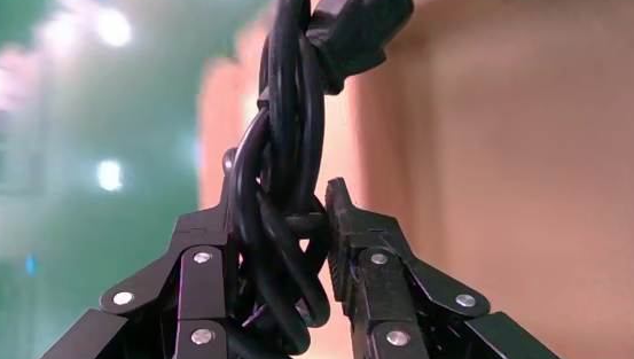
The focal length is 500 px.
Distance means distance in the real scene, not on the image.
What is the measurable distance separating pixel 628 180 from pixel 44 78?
815 millimetres

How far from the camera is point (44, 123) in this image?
2.569 ft

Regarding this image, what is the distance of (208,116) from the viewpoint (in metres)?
0.508

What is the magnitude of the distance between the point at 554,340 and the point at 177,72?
43.8cm

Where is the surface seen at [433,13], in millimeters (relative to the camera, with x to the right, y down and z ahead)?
(79, -115, 360)

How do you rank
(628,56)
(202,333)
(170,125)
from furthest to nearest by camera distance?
(170,125) → (628,56) → (202,333)

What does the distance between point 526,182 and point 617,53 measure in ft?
0.279

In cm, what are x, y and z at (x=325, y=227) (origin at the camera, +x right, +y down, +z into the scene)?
(0.2, 1.5, 15.3)

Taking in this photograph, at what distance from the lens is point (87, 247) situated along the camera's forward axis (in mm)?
668

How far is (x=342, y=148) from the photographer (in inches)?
13.92

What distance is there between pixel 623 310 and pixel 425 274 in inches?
8.82

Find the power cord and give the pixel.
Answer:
[290,140]

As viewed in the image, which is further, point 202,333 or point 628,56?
point 628,56

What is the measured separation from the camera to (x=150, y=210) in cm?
57.4

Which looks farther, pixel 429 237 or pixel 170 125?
pixel 170 125

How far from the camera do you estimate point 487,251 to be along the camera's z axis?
332 millimetres

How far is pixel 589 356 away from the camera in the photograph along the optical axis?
29.9 centimetres

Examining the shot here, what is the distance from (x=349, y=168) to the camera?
0.344 m
